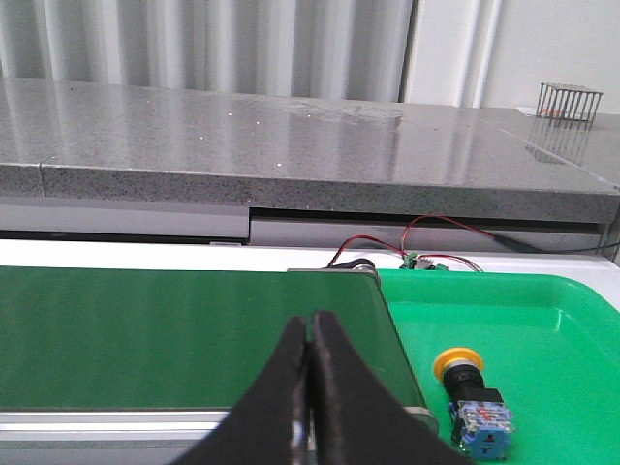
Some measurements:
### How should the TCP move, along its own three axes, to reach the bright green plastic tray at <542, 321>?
Right: 228 millimetres, down: 189 millimetres and forward: 315 millimetres

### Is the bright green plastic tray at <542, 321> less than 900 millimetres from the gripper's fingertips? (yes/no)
Yes

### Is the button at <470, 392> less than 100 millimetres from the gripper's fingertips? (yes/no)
No

